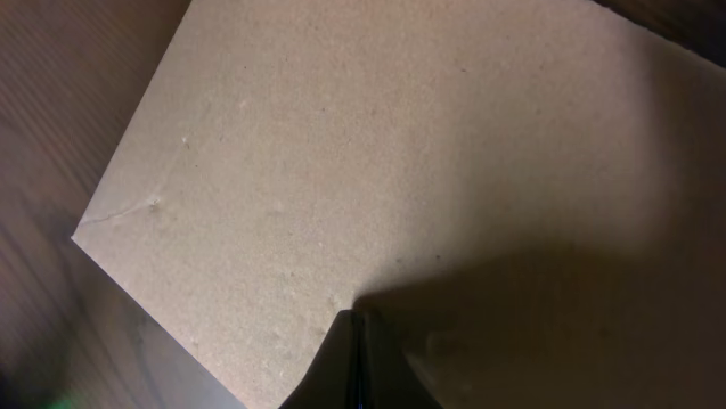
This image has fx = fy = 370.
From the camera's point of view, is point <392, 350> or point <87, 326> farther away? point <87, 326>
From the camera's point of view, is point <381, 358> or point <151, 332> farther away? point <151, 332>
Depth estimate for point <132, 336>, please. Round it. 10 inches
